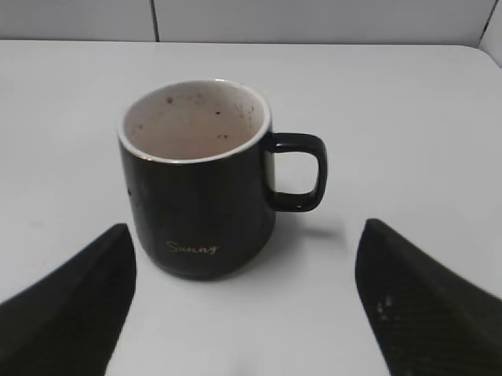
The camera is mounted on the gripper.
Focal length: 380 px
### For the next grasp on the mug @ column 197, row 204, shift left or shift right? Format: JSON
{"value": "left"}

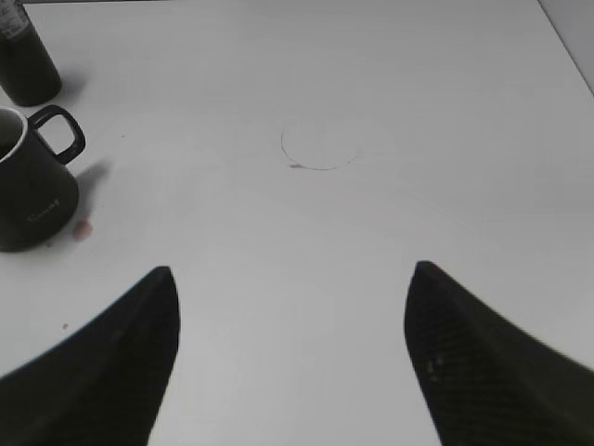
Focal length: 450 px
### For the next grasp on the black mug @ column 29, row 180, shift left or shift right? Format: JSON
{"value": "left"}

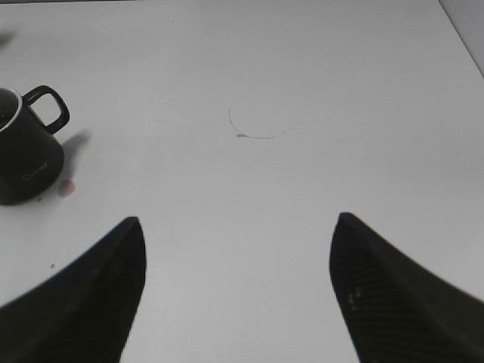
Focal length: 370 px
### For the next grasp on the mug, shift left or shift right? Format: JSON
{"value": "left"}

